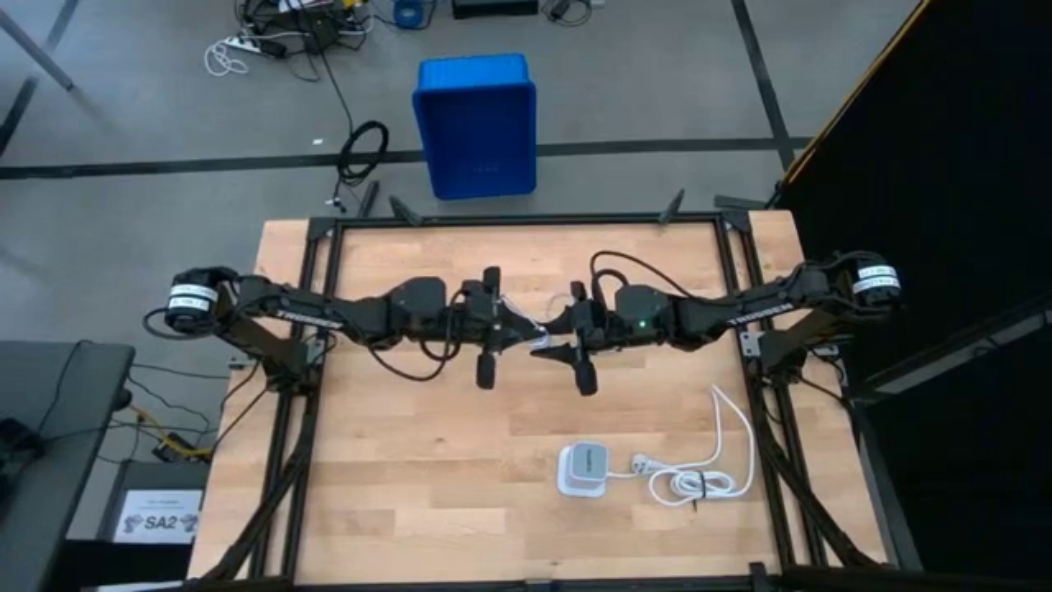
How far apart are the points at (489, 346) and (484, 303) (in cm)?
8.4
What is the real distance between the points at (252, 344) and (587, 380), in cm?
51.4
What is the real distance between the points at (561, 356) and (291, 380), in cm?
47.3
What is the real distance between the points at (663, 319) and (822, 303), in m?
0.211
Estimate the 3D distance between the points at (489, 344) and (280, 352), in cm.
36.4
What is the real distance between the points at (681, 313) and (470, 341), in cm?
32.6
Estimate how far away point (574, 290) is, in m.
0.862
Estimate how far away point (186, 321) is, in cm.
67.2
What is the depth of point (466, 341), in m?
0.806
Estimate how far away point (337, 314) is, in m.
0.748
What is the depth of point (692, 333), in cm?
78.1
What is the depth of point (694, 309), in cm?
79.3
